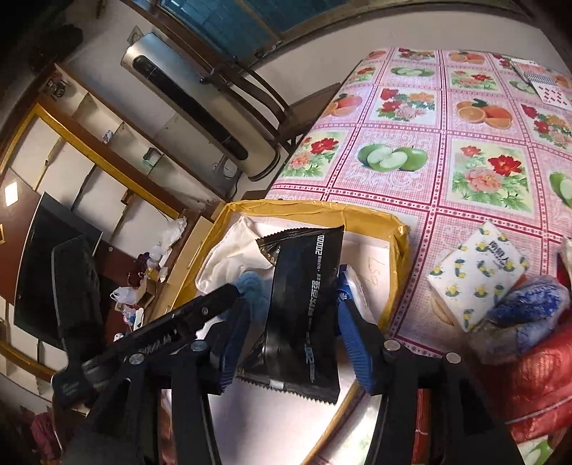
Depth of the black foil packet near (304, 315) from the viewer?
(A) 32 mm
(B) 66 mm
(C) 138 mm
(C) 138 mm

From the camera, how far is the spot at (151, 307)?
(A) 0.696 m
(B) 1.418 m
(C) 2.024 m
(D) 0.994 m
(B) 1.418 m

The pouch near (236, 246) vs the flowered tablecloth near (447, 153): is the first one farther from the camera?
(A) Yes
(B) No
(A) Yes

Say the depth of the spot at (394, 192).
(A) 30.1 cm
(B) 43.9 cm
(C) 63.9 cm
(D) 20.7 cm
(D) 20.7 cm

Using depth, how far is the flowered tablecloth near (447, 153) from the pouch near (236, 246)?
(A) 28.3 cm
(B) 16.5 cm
(A) 28.3 cm

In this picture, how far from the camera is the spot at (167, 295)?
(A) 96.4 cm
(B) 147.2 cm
(B) 147.2 cm

